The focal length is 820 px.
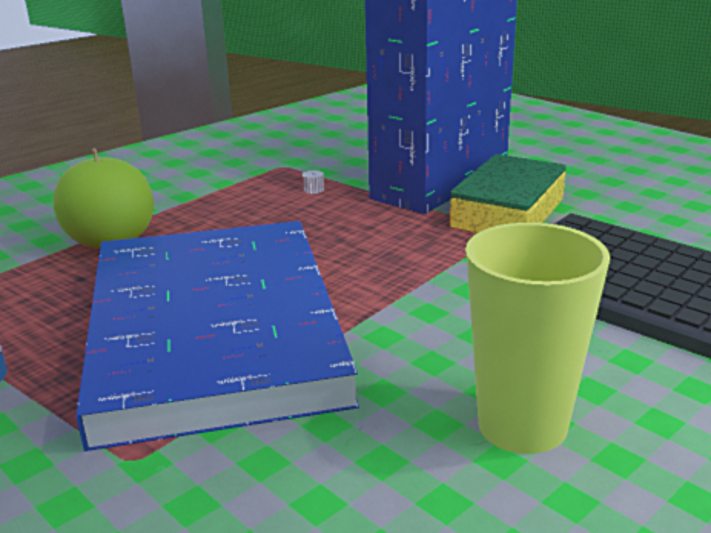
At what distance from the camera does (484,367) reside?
42.5 cm

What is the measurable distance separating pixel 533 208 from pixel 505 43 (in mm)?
184

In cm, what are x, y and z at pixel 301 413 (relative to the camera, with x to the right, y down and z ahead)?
(-3.1, 8.5, 47.4)

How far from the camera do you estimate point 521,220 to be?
0.664 meters

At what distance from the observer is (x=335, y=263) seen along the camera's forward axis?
0.649 meters

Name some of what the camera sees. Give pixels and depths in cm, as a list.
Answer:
- sponge (507,194): 67.7 cm
- box (436,76): 68.5 cm

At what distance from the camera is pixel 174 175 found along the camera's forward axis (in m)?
0.834

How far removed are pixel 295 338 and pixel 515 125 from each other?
0.552m

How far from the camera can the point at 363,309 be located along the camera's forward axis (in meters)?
0.582

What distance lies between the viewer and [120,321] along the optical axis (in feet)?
1.733

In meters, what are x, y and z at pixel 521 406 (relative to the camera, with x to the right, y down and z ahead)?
(0.086, 0.072, 0.421)

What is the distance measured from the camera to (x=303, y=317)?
52.6cm

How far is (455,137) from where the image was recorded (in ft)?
2.411
